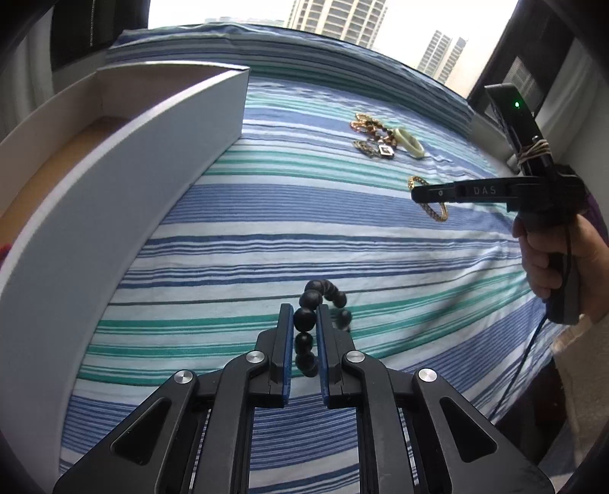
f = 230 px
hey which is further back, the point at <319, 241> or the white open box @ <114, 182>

the point at <319, 241>

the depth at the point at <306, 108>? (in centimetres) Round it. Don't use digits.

thirty-nine centimetres

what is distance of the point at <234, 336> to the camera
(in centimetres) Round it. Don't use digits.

fifteen centimetres

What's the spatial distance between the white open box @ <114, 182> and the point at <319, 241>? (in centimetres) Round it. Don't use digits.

eighteen centimetres

